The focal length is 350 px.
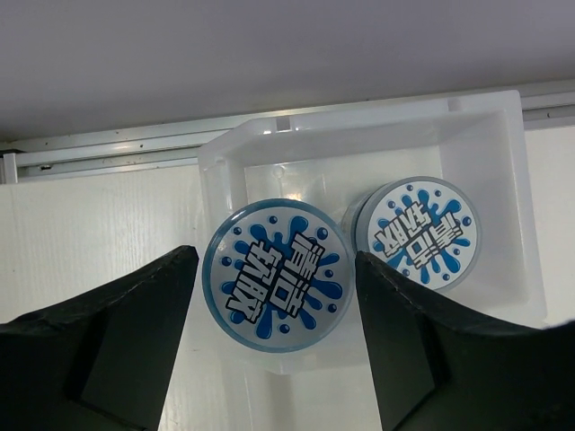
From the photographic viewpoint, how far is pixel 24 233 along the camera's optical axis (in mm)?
258

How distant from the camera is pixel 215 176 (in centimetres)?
21.6

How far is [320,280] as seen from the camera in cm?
14.4

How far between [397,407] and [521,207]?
139mm

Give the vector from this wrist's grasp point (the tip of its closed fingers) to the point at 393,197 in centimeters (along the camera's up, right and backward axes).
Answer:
(2.8, 6.2, -3.7)

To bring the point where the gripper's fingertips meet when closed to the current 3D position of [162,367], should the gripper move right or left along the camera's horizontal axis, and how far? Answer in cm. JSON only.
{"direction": "left", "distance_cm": 3.5}

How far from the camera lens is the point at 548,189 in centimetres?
26.0

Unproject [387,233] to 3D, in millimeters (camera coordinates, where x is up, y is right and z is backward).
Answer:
(-8, 53, -186)

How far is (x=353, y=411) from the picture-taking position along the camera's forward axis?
0.253m

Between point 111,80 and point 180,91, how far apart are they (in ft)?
0.141

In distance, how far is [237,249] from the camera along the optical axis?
14.4 centimetres

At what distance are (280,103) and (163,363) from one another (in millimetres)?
219

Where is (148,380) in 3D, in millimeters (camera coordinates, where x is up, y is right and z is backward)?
(-49, -42, -105)

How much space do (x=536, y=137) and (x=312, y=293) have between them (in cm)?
23.1

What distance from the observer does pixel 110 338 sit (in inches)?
3.24

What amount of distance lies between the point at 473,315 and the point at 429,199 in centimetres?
11.5

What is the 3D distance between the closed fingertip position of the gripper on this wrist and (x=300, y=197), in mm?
114

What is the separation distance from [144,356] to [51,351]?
4.2cm

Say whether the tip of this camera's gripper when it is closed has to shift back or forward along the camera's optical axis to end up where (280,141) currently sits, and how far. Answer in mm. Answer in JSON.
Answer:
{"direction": "forward", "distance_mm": 43}

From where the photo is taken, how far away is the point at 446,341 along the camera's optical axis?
2.53 inches

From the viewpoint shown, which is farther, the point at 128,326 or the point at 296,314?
the point at 296,314

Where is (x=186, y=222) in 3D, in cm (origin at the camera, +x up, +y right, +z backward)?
(-0.3, -7.4, -25.8)

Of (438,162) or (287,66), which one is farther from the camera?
(438,162)

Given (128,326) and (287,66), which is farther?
(287,66)

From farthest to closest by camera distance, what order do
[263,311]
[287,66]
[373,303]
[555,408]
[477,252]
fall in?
[287,66] > [477,252] > [263,311] > [373,303] > [555,408]

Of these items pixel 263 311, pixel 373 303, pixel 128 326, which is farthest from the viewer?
pixel 263 311

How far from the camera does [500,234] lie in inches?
7.43
